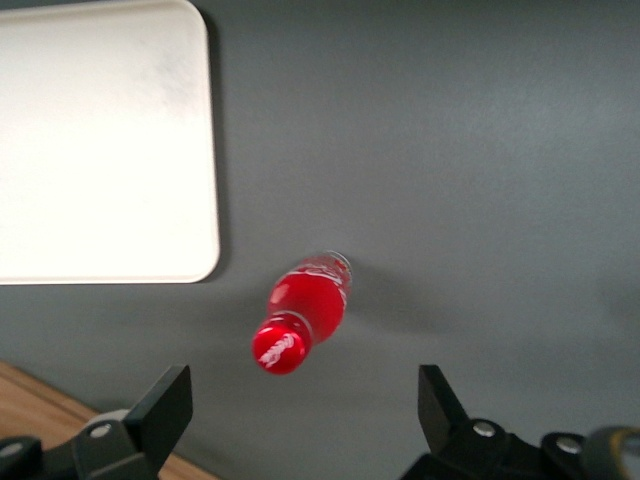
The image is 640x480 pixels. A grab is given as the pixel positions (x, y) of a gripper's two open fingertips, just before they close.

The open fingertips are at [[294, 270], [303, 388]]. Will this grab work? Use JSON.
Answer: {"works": true}

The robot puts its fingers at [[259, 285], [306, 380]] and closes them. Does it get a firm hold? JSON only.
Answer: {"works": true}

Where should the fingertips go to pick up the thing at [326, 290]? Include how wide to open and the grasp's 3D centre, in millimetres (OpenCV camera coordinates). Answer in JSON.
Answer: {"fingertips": [[257, 293], [336, 338]], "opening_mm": 49, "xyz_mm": [-15, 41, 211]}

